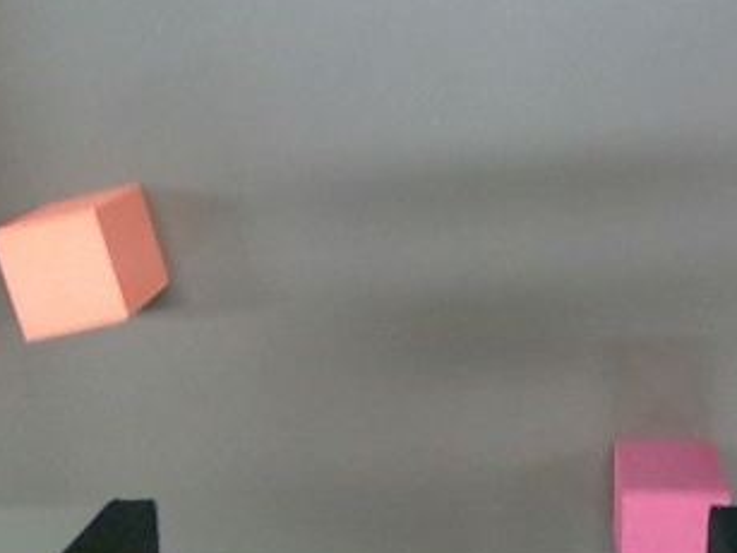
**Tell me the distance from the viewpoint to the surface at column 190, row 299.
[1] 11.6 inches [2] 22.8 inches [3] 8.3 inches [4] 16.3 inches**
[2] 22.8 inches

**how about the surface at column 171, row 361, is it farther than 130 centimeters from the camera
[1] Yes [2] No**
[2] No

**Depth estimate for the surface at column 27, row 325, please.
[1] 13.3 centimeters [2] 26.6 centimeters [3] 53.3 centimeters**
[3] 53.3 centimeters

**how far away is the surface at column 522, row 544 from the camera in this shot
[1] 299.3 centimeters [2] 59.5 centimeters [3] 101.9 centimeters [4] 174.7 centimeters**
[2] 59.5 centimeters

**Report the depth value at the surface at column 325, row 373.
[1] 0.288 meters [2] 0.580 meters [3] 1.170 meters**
[2] 0.580 meters

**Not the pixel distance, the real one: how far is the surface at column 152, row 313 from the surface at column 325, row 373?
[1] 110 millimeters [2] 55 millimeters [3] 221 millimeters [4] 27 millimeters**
[1] 110 millimeters

